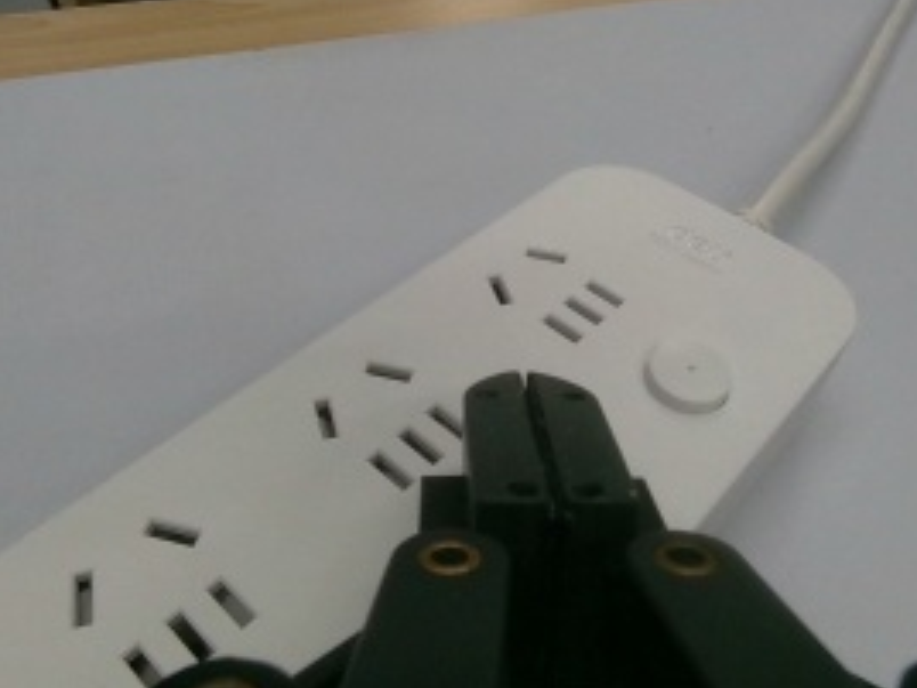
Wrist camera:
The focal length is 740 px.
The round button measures 1.4 centimeters across.
